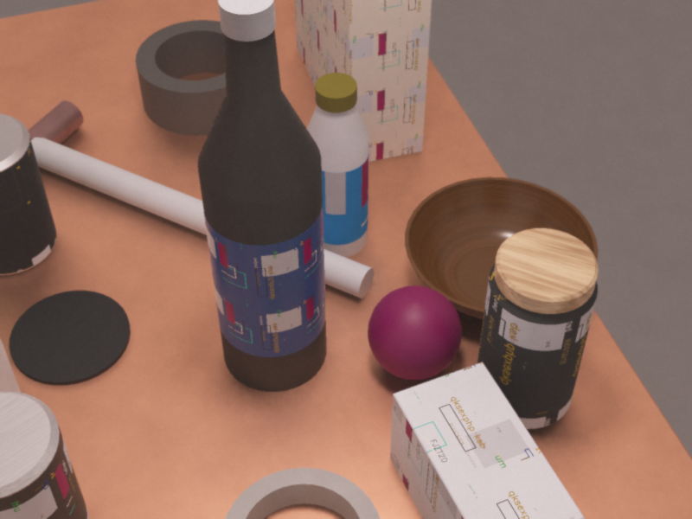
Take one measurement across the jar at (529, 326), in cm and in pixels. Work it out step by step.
Physical span ≈ 6.7 cm
Endpoints: (483, 315), (586, 340)
Span in the image = √((586 − 483)² + (340 − 315)²) = 106 px
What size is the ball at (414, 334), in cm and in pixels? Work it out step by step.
Physical span ≈ 6.5 cm
Endpoints: (414, 285), (414, 379)
Span in the image = 379 − 285 = 94 px
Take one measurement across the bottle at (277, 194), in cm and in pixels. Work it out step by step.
Physical span ≈ 7.4 cm
Endpoints: (202, 197), (322, 193)
Span in the image = √((322 − 202)² + (197 − 193)²) = 120 px
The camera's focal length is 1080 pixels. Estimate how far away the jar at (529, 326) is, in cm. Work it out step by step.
Distance from the camera = focal length × physical span ÷ span in the image = 1080 × 6.7 ÷ 106 = 68.3 cm
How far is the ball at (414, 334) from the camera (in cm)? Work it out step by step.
Distance from the camera = focal length × physical span ÷ span in the image = 1080 × 6.5 ÷ 94 = 74.7 cm
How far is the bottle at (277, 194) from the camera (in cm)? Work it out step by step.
Distance from the camera = focal length × physical span ÷ span in the image = 1080 × 7.4 ÷ 120 = 66.6 cm
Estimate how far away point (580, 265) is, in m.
0.669
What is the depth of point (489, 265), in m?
0.851
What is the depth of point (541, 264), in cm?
66.9
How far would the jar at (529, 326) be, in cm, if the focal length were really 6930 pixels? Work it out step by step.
Distance from the camera = focal length × physical span ÷ span in the image = 6930 × 6.7 ÷ 106 = 438.0 cm
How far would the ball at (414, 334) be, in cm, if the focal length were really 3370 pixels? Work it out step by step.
Distance from the camera = focal length × physical span ÷ span in the image = 3370 × 6.5 ÷ 94 = 233.0 cm
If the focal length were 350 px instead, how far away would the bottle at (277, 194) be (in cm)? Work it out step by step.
Distance from the camera = focal length × physical span ÷ span in the image = 350 × 7.4 ÷ 120 = 21.6 cm
